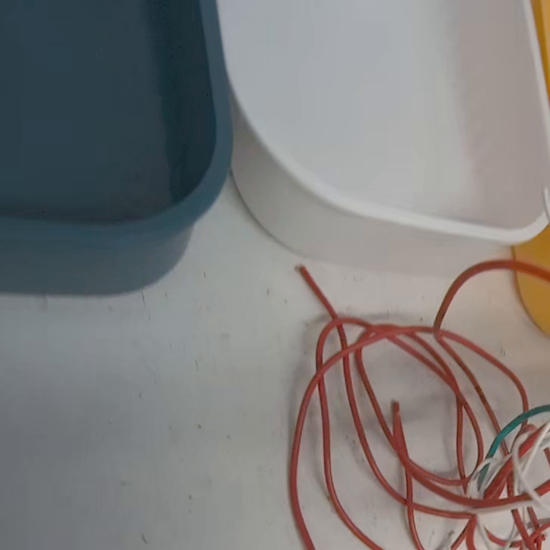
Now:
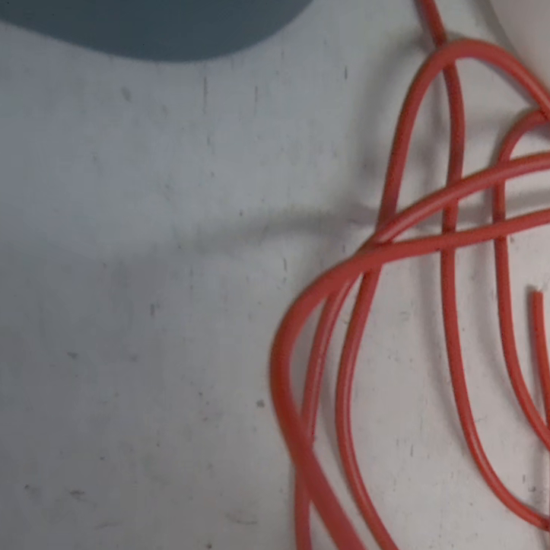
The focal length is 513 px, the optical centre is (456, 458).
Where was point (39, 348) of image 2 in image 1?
[70, 421]
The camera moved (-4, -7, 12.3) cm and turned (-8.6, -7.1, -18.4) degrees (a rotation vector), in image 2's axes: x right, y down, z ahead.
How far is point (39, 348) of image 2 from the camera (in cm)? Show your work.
Same point in image 1: (70, 421)
Lens distortion: small, but non-square pixels can throw off triangulation
Depth ≈ 8.7 cm
